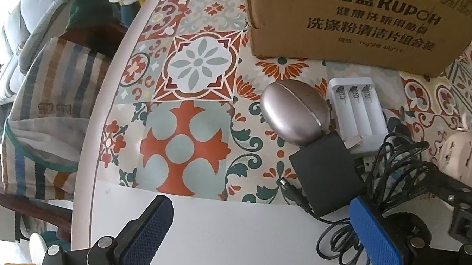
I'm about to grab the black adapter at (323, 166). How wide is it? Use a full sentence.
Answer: To grasp the black adapter at (323, 166), the gripper must open about 0.040 m.
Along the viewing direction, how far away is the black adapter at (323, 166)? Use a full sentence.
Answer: Looking through the camera, the black adapter at (323, 166) is about 0.146 m away.
